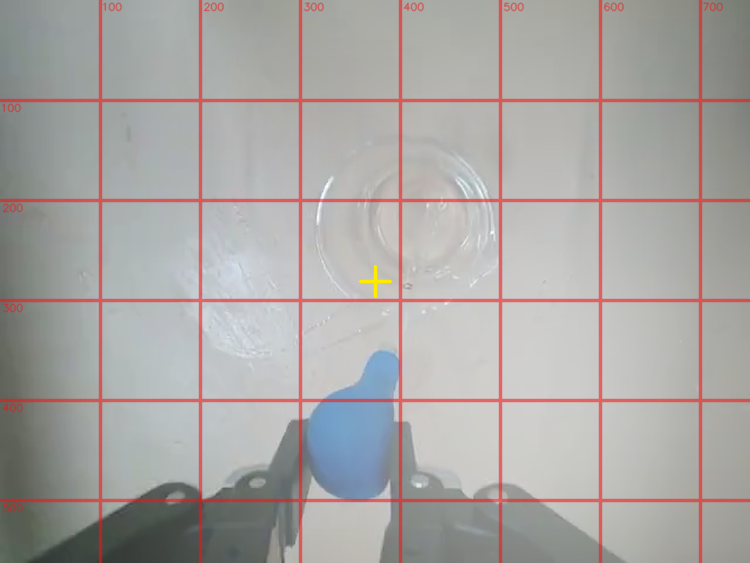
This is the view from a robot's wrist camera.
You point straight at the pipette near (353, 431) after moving 0.2cm right and 1.3cm up.
